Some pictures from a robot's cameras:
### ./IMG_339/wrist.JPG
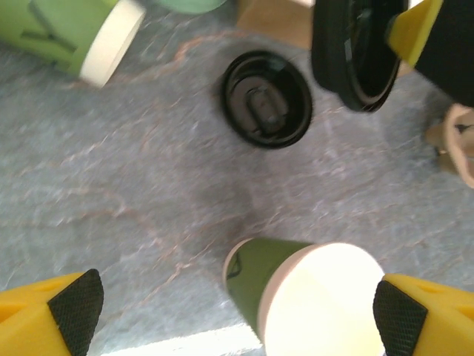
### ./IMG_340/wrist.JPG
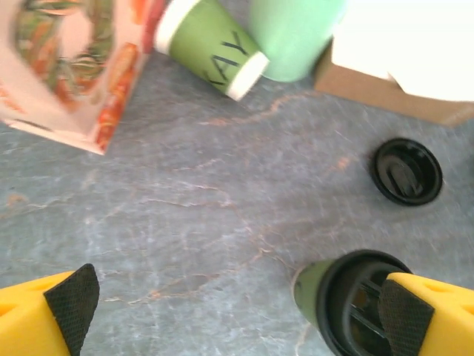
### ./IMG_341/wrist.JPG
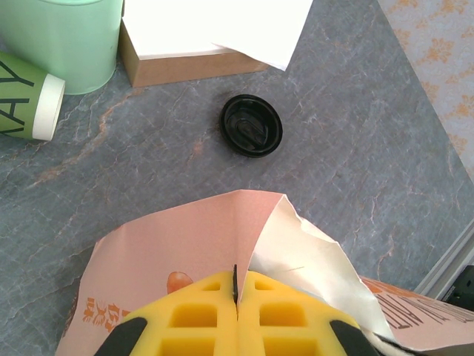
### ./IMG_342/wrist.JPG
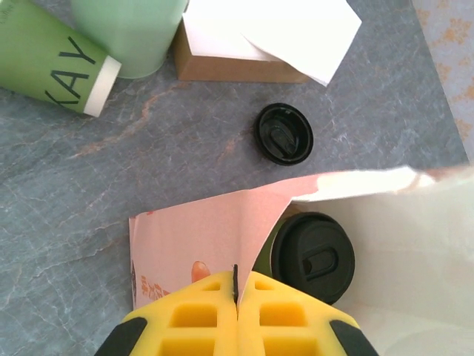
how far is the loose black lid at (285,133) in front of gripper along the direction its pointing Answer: around 34.1 cm
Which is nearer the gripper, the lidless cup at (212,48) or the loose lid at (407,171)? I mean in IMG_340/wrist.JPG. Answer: the lidless cup
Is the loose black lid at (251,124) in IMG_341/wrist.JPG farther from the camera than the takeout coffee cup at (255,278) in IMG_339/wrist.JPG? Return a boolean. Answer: true
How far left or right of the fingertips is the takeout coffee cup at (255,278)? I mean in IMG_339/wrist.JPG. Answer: right: 1.2 cm
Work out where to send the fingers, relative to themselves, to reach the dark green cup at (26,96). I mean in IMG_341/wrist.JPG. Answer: left: 17.8 cm, up: 2.8 cm, forward: 17.6 cm
